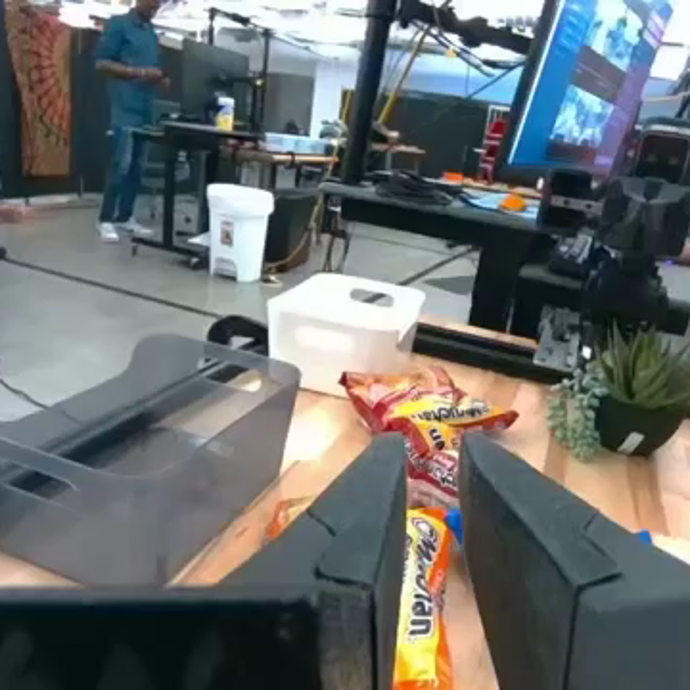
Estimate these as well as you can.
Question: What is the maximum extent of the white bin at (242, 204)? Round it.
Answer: About 0.6 metres

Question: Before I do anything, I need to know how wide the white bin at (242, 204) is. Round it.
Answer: About 0.4 metres

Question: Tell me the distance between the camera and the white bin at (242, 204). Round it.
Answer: About 3.9 metres

